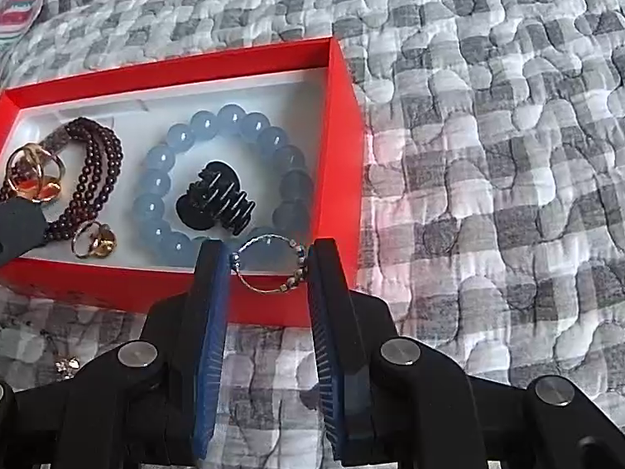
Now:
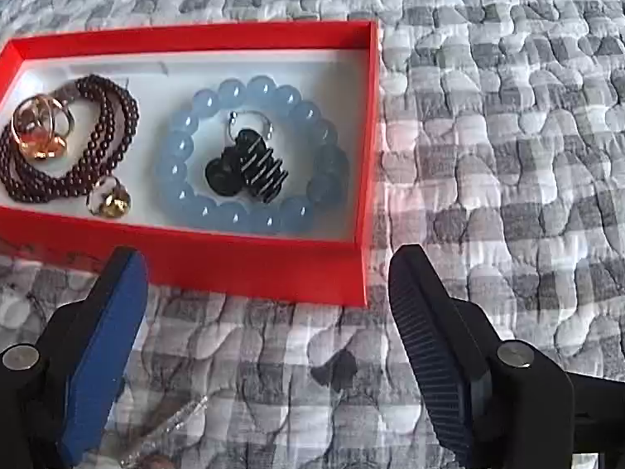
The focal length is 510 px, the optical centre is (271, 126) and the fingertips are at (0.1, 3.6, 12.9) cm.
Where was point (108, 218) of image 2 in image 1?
[95, 260]
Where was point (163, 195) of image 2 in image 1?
[141, 233]
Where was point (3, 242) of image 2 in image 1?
[15, 284]
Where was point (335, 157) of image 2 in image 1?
[301, 183]
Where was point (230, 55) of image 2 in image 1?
[201, 87]
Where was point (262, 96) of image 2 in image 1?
[231, 126]
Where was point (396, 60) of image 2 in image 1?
[382, 65]
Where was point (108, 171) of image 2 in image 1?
[94, 212]
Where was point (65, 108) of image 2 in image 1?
[54, 155]
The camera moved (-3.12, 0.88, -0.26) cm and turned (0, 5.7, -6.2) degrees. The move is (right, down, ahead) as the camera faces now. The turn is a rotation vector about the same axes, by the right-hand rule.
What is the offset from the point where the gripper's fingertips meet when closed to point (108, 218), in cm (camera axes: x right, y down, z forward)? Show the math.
In image 1: (95, 260)
Lens distortion: large, but it mostly cancels out here
Without the rotation = (95, 260) rotated by (0, -5.7, 6.2) degrees = (22, 242)
Shift in x = 22 - 108 = -86 px
Pixels from centre = 22 - 271 = -249 px
Depth = (focal length * move right - pixels from centre * move ahead) / shift = (510 * (-3.12) - (-249) * (-0.26)) / (-86) = (-1591.2 - 64.74) / (-86) = -1655.94 / (-86) = 19.3 cm
Right of the camera ~ -6.4 cm
Down from the camera ~ 3.6 cm
Offset = (right, down, depth) - fingertips = (-6.4, 3.6, 19.3) - (0.1, 3.6, 12.9) = (-6.5, 0.0, 6.4) cm
Is that point where the fingertips would close? no
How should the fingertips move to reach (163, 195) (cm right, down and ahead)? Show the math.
In image 1: (141, 233)
Lens distortion: small
Without the rotation = (141, 233) rotated by (0, -5.7, 6.2) degrees = (74, 219)
Shift in x = 74 - 163 = -89 px
Pixels from centre = 74 - 271 = -197 px
Depth = (focal length * move right - pixels from centre * move ahead) / shift = (510 * (-3.12) - (-197) * (-0.26)) / (-89) = (-1591.2 - 51.22) / (-89) = -1642.42 / (-89) = 18.5 cm
Right of the camera = (x - centre x) * depth / focal length = (163 - 271) * 18.5 / 510 = -3.9 cm
Down from the camera = (y - centre y) * depth / focal length = (195 - 126) * 18.5 / 510 = 2.5 cm
Offset = (right, down, depth) - fingertips = (-3.9, 2.5, 18.5) - (0.1, 3.6, 12.9) = (-4.0, -1.1, 5.6) cm
Is that point where the fingertips would close? no
